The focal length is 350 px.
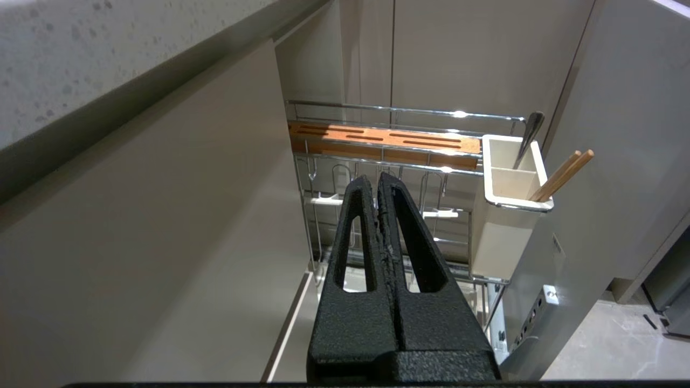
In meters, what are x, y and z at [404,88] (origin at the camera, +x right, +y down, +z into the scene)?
(0.128, -0.232, 0.727)

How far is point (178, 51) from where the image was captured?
0.193 metres

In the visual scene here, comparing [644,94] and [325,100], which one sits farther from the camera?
[325,100]

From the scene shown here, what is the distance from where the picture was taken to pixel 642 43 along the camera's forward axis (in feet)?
1.353

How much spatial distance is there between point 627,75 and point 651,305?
2.738 ft

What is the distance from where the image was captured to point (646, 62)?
15.70 inches

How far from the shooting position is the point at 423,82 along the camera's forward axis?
0.708 meters

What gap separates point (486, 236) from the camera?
49.2 centimetres

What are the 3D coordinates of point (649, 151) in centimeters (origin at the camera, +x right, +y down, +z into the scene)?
(33.0, -5.3, 37.2)

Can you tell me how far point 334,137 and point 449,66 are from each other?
282mm

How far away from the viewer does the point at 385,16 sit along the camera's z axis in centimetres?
64.7

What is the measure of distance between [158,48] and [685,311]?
116.8 cm

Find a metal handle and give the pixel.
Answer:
(531, 132)

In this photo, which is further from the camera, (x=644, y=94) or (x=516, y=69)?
(x=516, y=69)

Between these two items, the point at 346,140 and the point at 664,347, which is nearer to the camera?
the point at 346,140

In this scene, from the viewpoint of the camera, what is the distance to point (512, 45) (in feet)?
2.038

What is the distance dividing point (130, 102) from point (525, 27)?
636 mm

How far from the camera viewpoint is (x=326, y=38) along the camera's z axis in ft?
2.053
